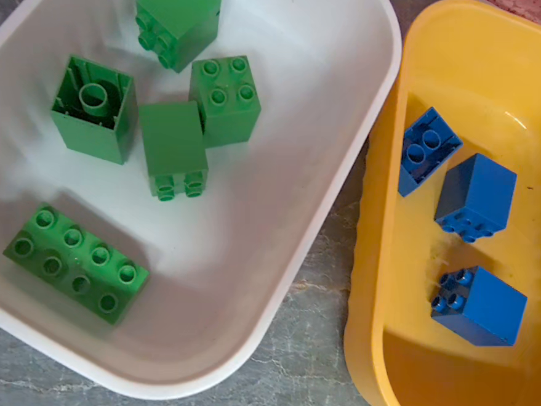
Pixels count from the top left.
1. Would the square green brick at 225,95 be narrow enough to fit between fingers spread 0.6 inches apart? Yes or no?
No
2. Getting the blue brick at 480,306 to the eight-stud green brick at 53,247 means moving it which way on screen, right or left?
Left
3. In relation to the square green brick at 225,95, is the blue brick at 480,306 right or left in the image?
Right
4. On the screen, to get to the eight-stud green brick at 53,247, which vertical direction does the square green brick at 225,95 need to take?
Down
